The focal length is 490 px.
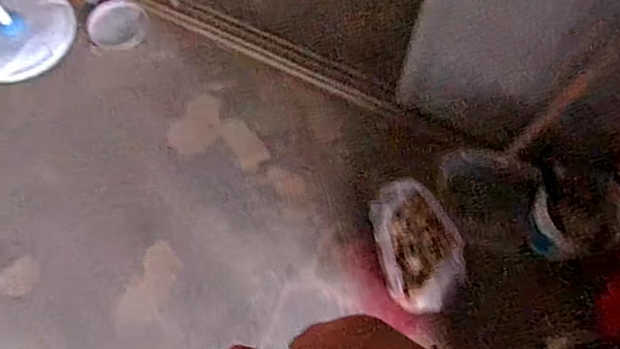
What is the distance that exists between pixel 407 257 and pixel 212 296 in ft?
1.772

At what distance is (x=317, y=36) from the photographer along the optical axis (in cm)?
148.9

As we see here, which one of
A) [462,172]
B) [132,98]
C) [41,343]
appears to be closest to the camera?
[462,172]

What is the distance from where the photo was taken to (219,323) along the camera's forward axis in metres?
1.308

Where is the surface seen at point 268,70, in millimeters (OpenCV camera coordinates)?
(-126, -317, 1485)

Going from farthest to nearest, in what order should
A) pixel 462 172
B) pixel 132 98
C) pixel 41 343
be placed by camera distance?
pixel 132 98
pixel 41 343
pixel 462 172

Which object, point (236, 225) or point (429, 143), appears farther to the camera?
point (236, 225)

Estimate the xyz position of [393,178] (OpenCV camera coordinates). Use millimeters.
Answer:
(226, 11, 1312)

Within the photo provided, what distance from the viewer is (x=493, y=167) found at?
1.074m

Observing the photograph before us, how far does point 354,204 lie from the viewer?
1.340 metres

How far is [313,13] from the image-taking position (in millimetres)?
1470

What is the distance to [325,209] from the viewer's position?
4.491 ft

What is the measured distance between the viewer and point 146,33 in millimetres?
1642

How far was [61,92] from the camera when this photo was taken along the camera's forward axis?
1.536 metres

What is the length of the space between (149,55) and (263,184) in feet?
1.812

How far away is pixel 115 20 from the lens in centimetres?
160.3

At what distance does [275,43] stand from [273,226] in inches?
23.97

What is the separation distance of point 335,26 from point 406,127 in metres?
0.382

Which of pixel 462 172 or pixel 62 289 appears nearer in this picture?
pixel 462 172

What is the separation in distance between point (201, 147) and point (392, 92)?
579 millimetres

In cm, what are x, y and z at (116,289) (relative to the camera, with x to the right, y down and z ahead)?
(-52.1, 30.9, 131.5)

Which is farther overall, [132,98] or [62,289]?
[132,98]

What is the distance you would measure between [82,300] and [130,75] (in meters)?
0.670
